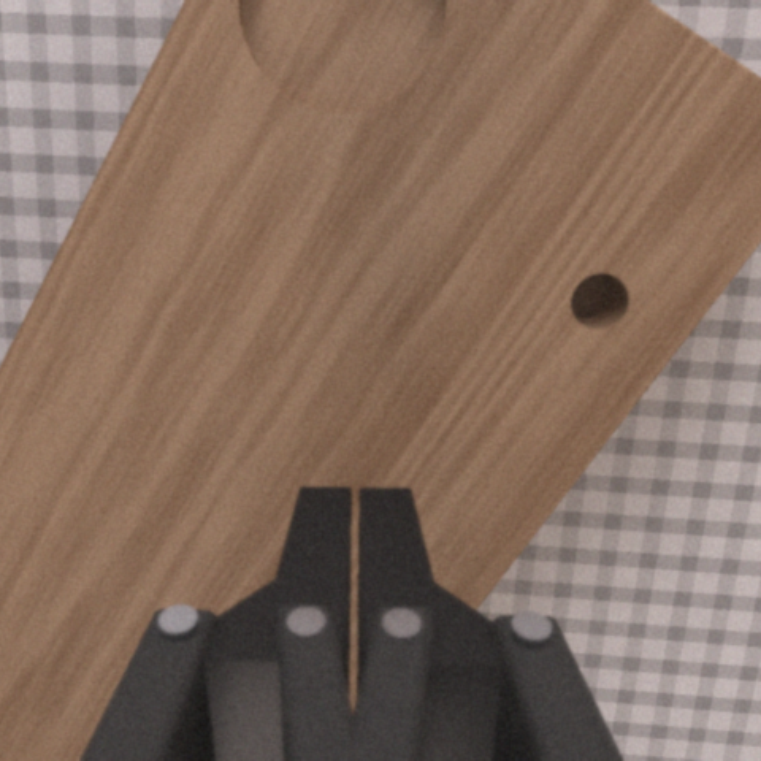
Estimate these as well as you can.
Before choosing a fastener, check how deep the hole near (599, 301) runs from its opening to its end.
10 millimeters
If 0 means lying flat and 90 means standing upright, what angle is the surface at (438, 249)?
0°
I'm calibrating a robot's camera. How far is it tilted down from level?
74°
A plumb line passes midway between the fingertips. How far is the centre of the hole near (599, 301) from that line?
53 millimeters
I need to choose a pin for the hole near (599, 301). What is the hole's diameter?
9 millimeters
